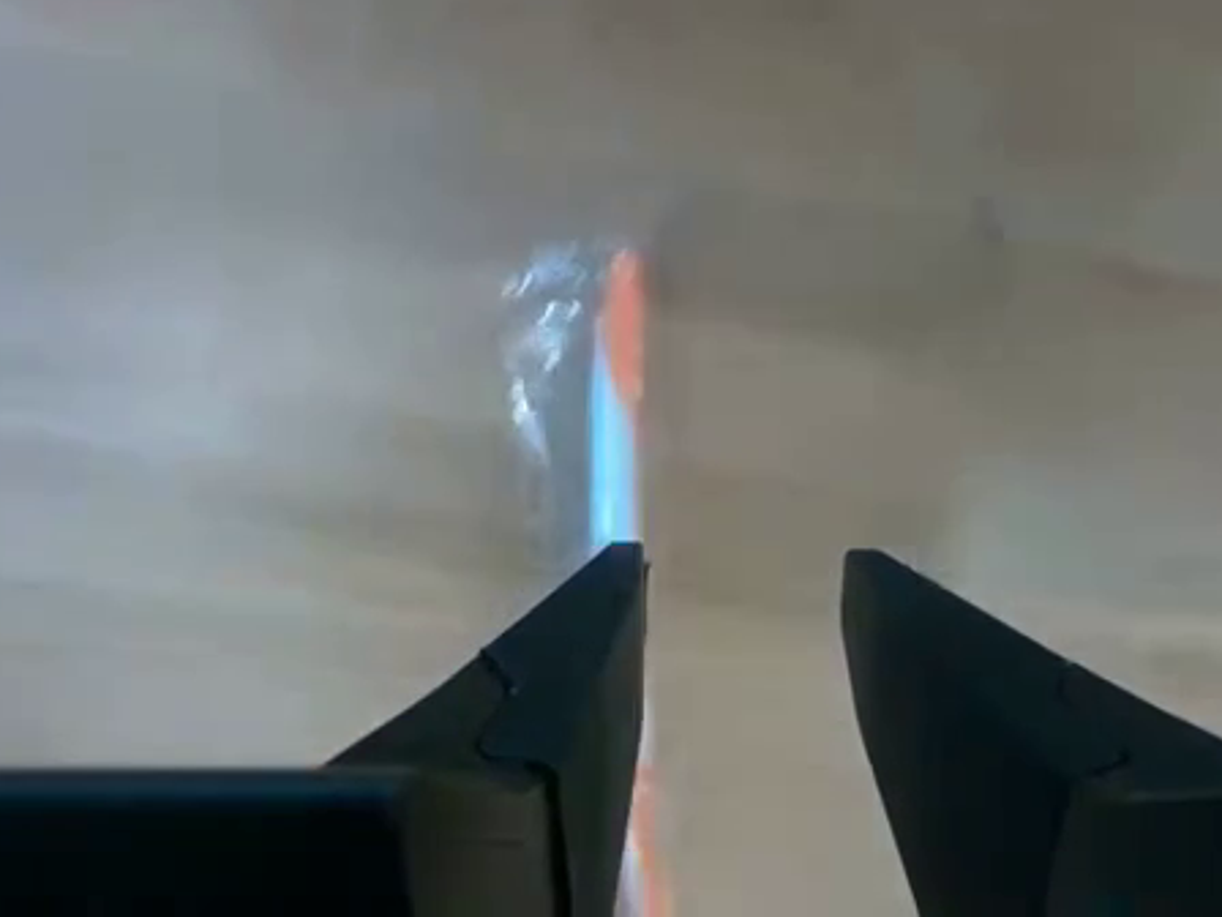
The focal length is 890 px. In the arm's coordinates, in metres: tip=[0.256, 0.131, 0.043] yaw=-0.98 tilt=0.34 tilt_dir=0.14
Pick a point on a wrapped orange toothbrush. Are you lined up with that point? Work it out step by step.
Wrapped orange toothbrush: pixel (620, 402)
Going straight down, the gripper lands at: (685, 534)
Error right in the picture ≈ -0.012 m
Error up in the picture ≈ 0.022 m
Picture right, in the arm's axes = (cos(yaw), sin(yaw)) = (cos(-0.98), sin(-0.98)) = (0.557, -0.830)
Picture up, in the arm's axes = (-sin(yaw), cos(yaw)) = (0.830, 0.557)
Move = error right × picture right + error up × picture up = -0.012 × (0.557, -0.830) + 0.022 × (0.830, 0.557) = (0.012, 0.022) m
Goal = tip + move = (0.256, 0.131) + (0.012, 0.022) = (0.268, 0.153) m
Length of the move = √(0.012² + 0.022²) = 0.025 m
Lined up (within 0.02 m)? 0.025 ≥ 0.02, so no
